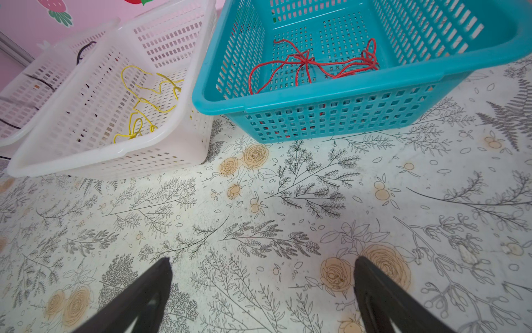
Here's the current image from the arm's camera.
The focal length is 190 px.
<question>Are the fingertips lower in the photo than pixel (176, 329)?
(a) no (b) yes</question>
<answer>a</answer>
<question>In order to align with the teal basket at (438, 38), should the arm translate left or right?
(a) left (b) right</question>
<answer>b</answer>
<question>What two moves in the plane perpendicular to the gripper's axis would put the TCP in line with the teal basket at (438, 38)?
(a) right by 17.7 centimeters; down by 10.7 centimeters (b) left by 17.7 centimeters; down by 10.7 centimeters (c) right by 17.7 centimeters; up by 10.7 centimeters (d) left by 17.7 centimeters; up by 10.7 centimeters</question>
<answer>c</answer>
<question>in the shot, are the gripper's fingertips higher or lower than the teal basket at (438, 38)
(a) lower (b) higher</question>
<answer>a</answer>
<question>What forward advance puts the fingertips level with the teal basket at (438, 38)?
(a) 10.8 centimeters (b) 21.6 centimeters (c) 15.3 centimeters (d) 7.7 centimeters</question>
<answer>c</answer>
